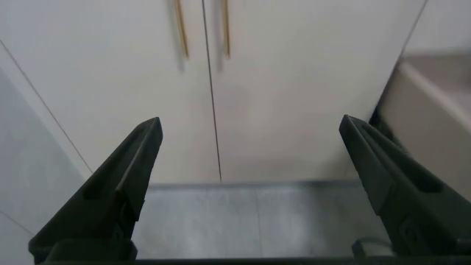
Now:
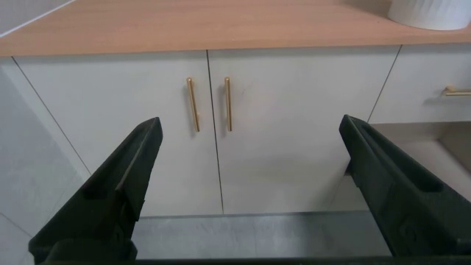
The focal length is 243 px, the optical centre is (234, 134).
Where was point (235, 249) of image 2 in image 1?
[235, 226]
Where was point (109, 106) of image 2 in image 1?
[72, 20]
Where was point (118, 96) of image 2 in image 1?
[82, 2]
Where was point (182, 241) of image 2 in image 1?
[174, 218]
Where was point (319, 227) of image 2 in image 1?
[331, 201]
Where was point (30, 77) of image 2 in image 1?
out of view
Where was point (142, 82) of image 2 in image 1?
out of view
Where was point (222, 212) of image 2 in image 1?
[220, 181]
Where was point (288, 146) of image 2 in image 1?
[298, 85]
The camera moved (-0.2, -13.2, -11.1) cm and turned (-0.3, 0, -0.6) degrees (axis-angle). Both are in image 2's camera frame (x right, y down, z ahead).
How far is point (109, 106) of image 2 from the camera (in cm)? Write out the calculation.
Match in image 1: (72, 20)
Lens distortion: small
Corrected for the turn = (72, 20) rotated by (0.3, 0, 0.6) degrees = (73, 17)
Shift in y = 17 - 106 = -89 px
Pixels from centre = 17 - 134 = -117 px
Depth = (focal length · move down - pixels from centre · move ahead) / shift = (243 · (-13.2) - (-117) · (-11.1)) / (-89) = (-3207.6 - 1298.7) / (-89) = -4506.3 / (-89) = 50.6 cm
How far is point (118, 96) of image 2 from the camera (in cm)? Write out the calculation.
Match in image 1: (82, 2)
Lens distortion: small
Corrected for the turn = (82, 2) rotated by (0.3, 0, 0.6) degrees = (83, -1)
Shift in y = -1 - 96 = -97 px
Pixels from centre = -1 - 134 = -135 px
Depth = (focal length · move down - pixels from centre · move ahead) / shift = (243 · (-13.2) - (-135) · (-11.1)) / (-97) = (-3207.6 - 1498.5) / (-97) = -4706.1 / (-97) = 48.5 cm
